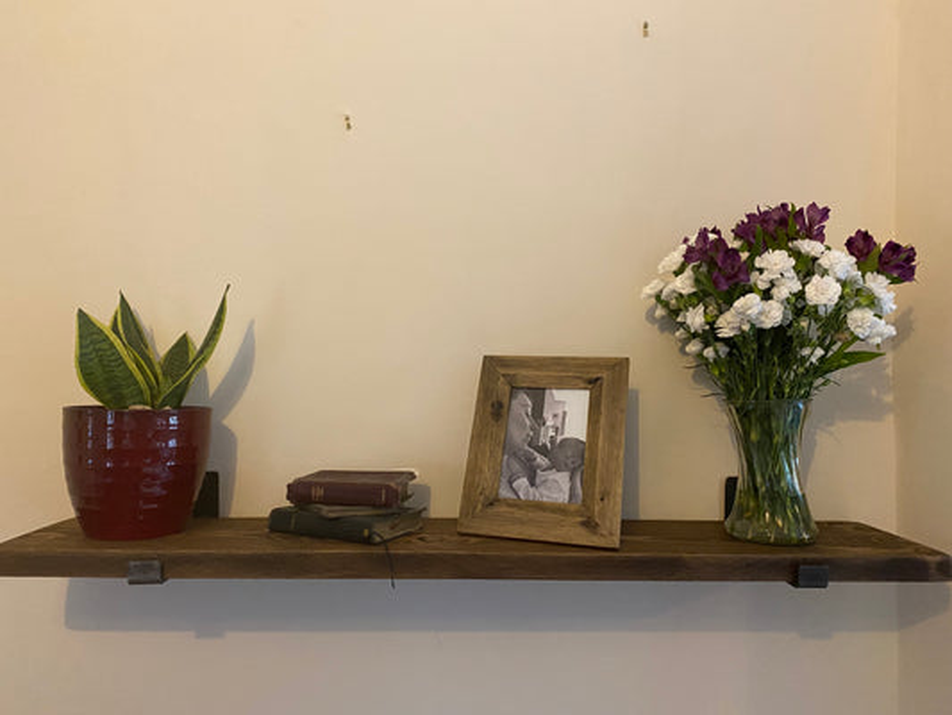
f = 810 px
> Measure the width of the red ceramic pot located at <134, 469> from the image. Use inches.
From the image, the width of the red ceramic pot located at <134, 469> is estimated at 7.3 in.
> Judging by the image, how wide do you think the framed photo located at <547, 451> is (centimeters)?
The real width of the framed photo located at <547, 451> is roughly 20.2 cm.
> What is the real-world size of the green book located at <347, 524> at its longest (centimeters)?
Judging from the image, the green book located at <347, 524> is about 19.8 cm long.
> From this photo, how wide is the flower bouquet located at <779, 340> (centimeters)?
The width across the flower bouquet located at <779, 340> works out to 30.3 cm.
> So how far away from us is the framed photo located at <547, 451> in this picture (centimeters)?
Measured from the camera, the framed photo located at <547, 451> is 106.7 cm away.
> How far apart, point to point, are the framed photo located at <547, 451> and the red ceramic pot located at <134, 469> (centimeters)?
The red ceramic pot located at <134, 469> lies at a distance from the framed photo located at <547, 451> of about 52.6 cm.
